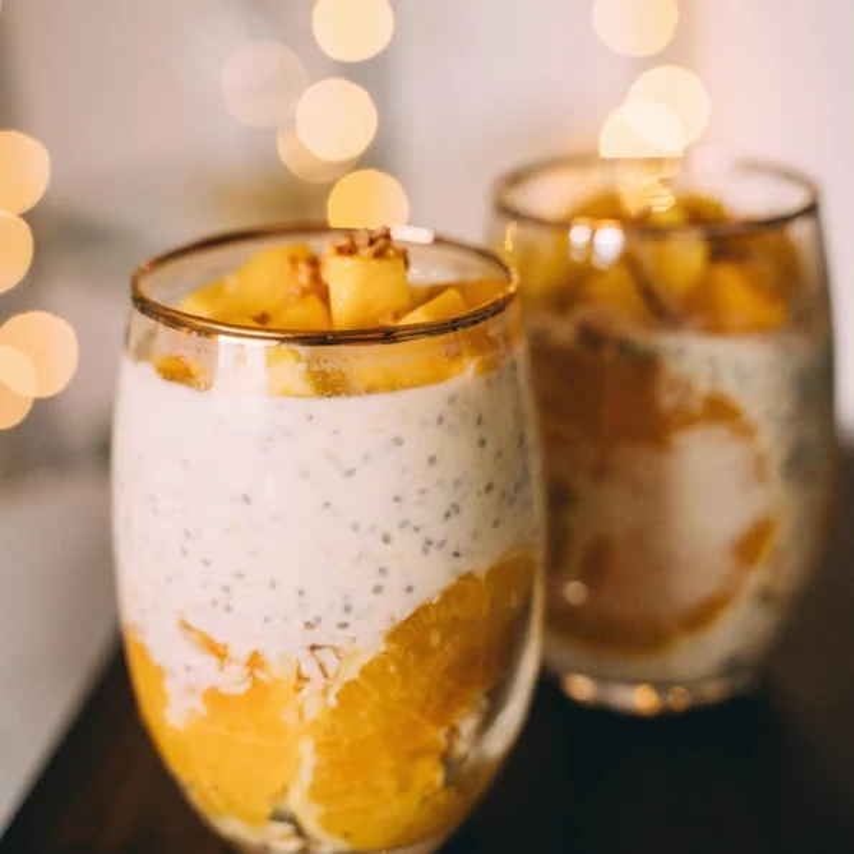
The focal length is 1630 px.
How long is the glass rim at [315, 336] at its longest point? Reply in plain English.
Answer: The actual length of the glass rim at [315, 336] is close to 68 mm.
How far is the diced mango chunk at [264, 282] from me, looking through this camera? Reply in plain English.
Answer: Relative to the camera, the diced mango chunk at [264, 282] sits at a depth of 298 mm.
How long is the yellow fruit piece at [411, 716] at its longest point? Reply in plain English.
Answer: The true length of the yellow fruit piece at [411, 716], not its pixel size, is 62 mm.
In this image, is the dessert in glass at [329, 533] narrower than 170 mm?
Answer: Yes
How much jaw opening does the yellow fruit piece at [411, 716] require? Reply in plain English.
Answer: Width-wise, the yellow fruit piece at [411, 716] comes in at 31 mm.
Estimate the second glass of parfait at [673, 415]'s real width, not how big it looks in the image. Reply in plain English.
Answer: From the image, the width of the second glass of parfait at [673, 415] is estimated at 64 mm.
